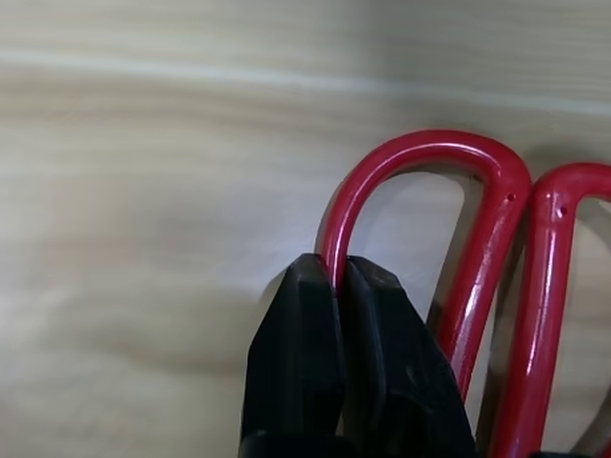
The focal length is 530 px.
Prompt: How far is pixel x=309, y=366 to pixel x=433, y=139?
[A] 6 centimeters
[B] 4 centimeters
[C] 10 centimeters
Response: A

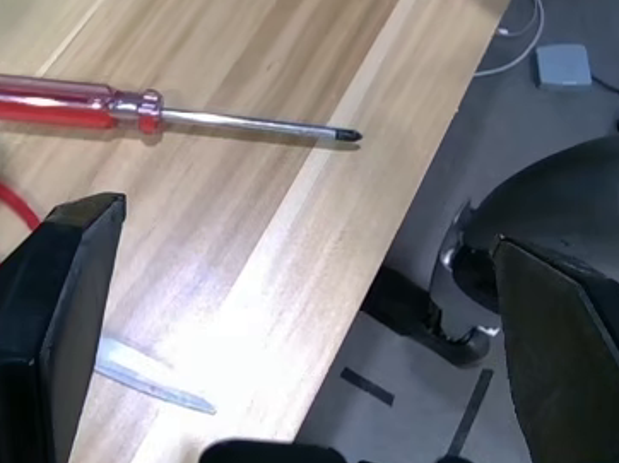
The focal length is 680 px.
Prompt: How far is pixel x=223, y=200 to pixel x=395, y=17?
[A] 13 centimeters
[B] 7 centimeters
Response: A

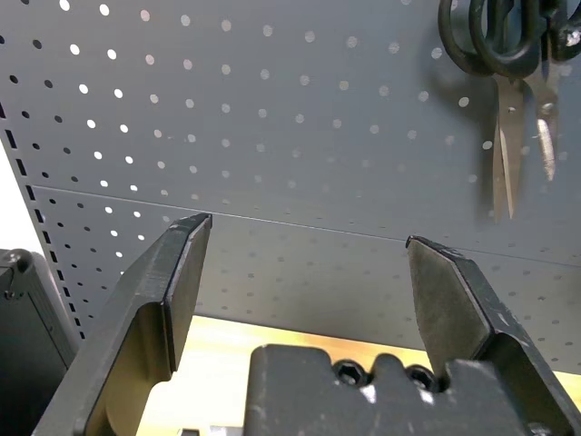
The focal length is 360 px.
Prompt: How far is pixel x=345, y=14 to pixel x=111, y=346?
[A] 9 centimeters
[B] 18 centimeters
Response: B

